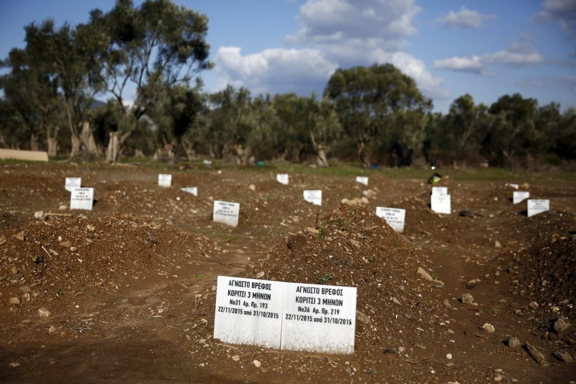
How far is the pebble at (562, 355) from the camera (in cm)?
573.4
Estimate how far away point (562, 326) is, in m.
6.441
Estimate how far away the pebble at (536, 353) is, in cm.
578.9
